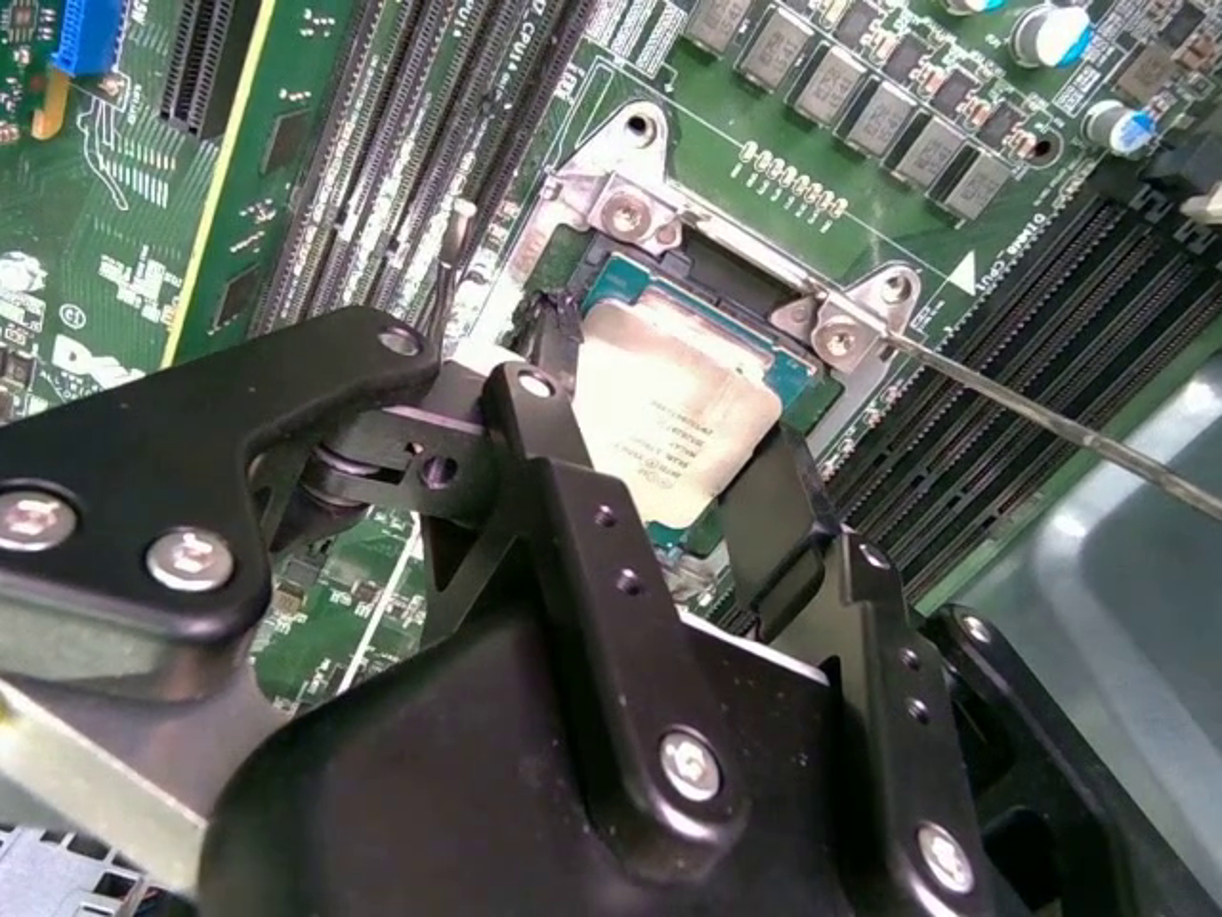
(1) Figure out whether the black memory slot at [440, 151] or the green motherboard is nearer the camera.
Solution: green motherboard
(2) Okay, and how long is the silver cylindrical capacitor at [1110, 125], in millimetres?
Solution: 10
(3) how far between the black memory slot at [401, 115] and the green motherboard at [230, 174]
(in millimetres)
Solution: 35
